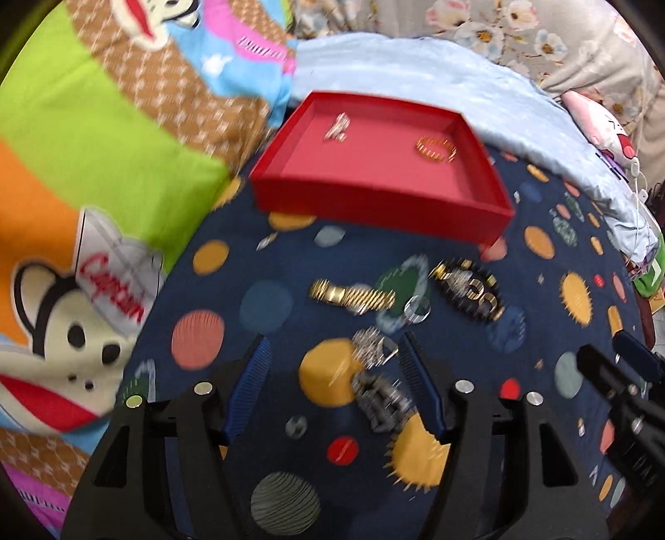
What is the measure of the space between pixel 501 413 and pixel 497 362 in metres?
0.135

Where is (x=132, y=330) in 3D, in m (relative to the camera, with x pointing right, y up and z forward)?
(-0.183, -0.055, 0.177)

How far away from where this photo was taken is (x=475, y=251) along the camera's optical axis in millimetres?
221

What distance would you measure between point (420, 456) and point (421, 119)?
0.423m

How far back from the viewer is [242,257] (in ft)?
0.709

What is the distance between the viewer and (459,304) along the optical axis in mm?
190

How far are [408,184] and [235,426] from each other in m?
0.279

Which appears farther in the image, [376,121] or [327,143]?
[376,121]

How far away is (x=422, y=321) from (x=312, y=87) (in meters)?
0.400

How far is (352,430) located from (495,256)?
0.674ft

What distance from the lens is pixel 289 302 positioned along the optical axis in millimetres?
194

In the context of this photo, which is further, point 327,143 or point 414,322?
point 327,143

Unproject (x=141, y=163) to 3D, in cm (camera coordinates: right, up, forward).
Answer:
(-17.1, 9.6, 16.7)

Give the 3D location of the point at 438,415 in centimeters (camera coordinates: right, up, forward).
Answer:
(3.3, -4.5, 6.5)

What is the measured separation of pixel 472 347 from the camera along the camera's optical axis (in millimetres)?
175

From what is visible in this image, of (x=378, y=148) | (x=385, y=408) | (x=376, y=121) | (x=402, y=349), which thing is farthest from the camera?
(x=376, y=121)

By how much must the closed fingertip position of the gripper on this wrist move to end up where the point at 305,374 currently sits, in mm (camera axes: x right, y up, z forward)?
(-18, -37, 35)

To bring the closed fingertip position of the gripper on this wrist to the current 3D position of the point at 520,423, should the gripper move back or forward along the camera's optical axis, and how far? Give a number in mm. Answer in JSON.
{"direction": "back", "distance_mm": 78}

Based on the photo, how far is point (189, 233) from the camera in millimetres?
227

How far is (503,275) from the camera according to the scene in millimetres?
208

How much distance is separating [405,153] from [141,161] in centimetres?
30.9

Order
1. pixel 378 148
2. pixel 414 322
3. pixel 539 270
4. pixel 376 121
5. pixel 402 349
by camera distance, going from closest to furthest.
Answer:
1. pixel 402 349
2. pixel 414 322
3. pixel 539 270
4. pixel 378 148
5. pixel 376 121

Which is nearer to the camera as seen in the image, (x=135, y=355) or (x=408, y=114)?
(x=135, y=355)

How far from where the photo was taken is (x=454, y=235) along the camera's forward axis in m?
0.222

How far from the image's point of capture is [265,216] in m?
0.243

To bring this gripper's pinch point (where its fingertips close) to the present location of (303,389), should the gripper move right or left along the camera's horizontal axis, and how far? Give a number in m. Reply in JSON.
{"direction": "left", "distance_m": 0.020}

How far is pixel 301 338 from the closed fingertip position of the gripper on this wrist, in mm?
55
